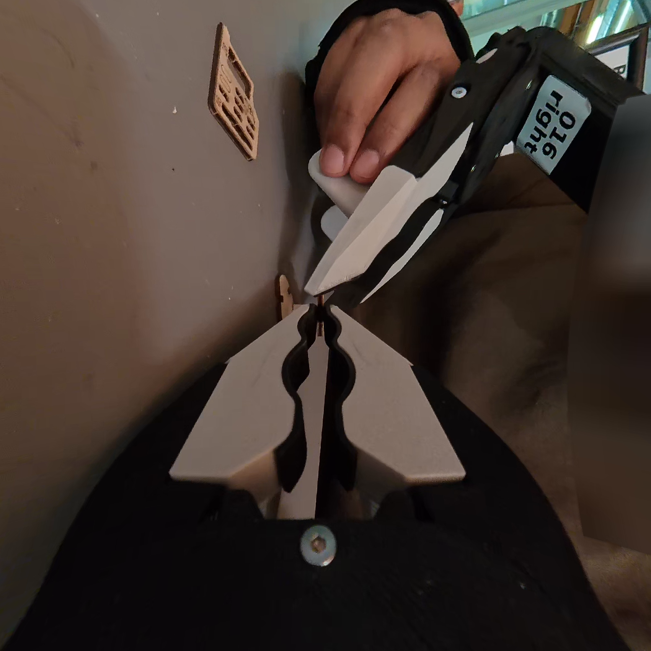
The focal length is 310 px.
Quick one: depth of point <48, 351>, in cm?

~6.2 centimeters

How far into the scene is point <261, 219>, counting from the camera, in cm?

~14.6 centimeters

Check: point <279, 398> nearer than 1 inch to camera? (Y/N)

N

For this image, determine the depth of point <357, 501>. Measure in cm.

~23.5 centimeters

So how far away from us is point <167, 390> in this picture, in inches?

~3.5 inches

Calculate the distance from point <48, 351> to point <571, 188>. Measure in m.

~0.237 meters

